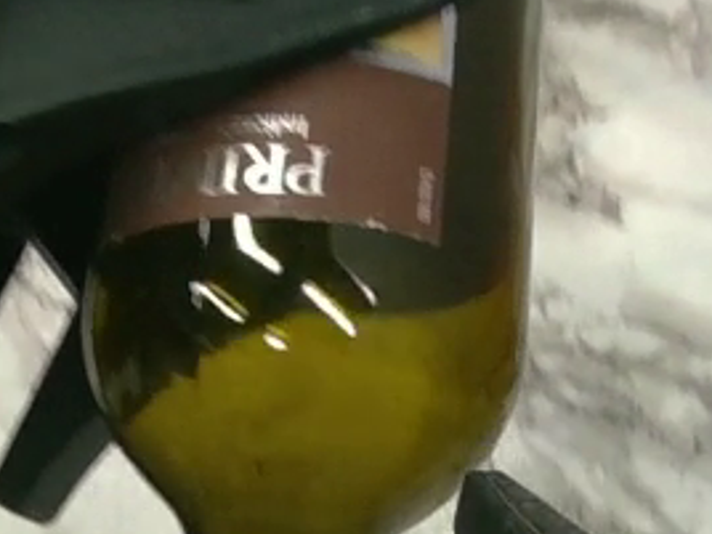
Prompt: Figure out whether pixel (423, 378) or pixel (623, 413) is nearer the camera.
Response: Pixel (423, 378)

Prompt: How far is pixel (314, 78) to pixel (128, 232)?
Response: 3.7 cm

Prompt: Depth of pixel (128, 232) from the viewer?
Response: 17.6 cm

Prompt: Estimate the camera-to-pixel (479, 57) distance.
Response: 17.9 cm

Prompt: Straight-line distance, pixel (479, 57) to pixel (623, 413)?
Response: 35.4 cm

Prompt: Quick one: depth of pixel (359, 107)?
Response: 16.9 cm

